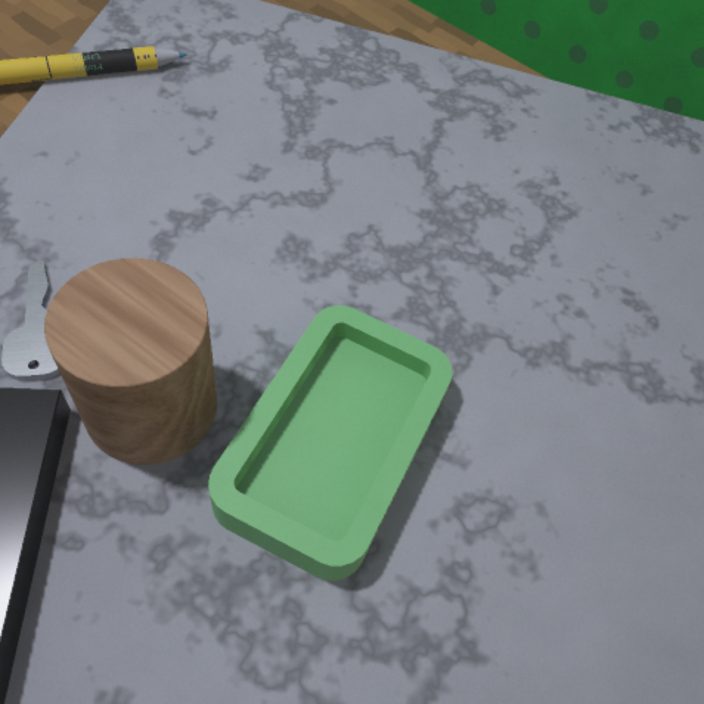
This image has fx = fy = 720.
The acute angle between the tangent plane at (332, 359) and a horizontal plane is 0°.
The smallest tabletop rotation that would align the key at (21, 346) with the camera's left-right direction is 80°.
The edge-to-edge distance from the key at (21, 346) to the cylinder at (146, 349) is 13mm.
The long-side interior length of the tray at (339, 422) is 79mm.
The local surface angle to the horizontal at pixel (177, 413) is 90°.
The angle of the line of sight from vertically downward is 33°.
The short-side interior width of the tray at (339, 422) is 42mm.
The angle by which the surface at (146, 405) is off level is 90°.
